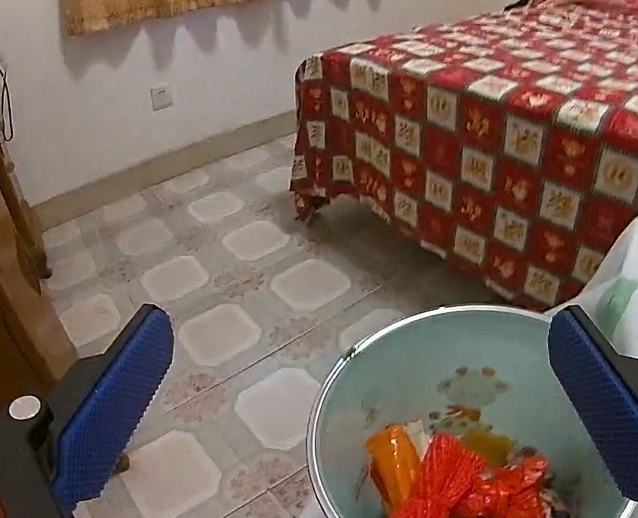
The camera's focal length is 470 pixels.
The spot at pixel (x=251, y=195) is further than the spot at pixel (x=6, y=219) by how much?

100.0 cm

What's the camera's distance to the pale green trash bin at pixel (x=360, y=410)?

35.6 cm

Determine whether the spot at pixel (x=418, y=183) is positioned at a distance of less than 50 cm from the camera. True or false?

false

